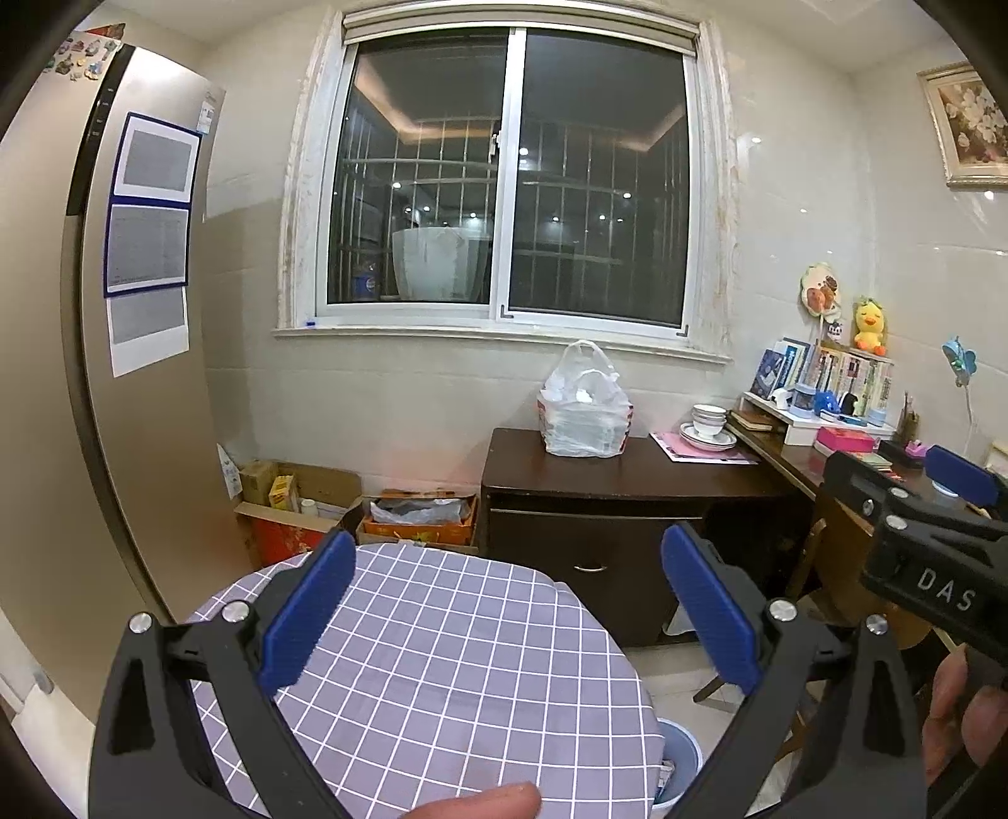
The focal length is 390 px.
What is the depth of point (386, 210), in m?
1.222
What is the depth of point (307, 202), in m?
1.105
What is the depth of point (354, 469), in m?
1.374
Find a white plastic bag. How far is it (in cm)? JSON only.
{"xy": [586, 411], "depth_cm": 102.6}
